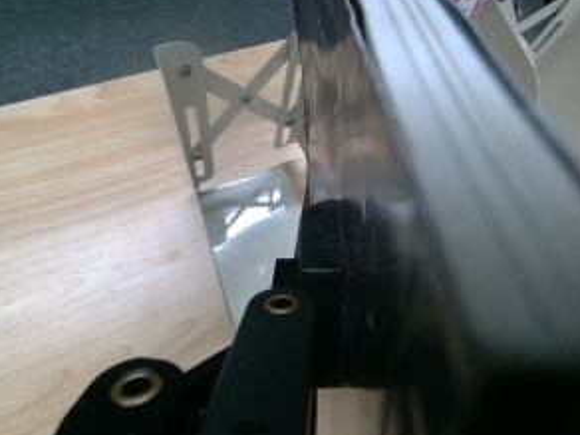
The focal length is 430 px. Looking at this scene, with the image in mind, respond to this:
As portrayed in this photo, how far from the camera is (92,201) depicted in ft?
1.182

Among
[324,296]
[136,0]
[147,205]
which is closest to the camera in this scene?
[324,296]

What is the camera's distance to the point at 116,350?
0.321m

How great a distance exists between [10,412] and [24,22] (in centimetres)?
124.8

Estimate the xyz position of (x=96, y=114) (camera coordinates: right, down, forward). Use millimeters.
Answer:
(-172, -92, 390)

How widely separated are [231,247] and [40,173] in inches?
6.66

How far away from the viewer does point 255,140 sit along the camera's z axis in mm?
399

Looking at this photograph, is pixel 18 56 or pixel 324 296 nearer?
pixel 324 296

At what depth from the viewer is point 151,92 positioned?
1.329ft

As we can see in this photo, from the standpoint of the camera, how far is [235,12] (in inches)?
51.91

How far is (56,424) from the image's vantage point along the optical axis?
0.986 feet

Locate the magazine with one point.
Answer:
(465, 219)

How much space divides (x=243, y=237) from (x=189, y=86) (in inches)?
5.79

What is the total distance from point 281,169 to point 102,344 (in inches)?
7.84

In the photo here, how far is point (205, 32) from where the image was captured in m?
1.276

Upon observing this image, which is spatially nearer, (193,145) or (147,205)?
(193,145)

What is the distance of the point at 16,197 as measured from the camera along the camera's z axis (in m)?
0.354

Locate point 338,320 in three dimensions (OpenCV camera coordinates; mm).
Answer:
(10, 22, 91)
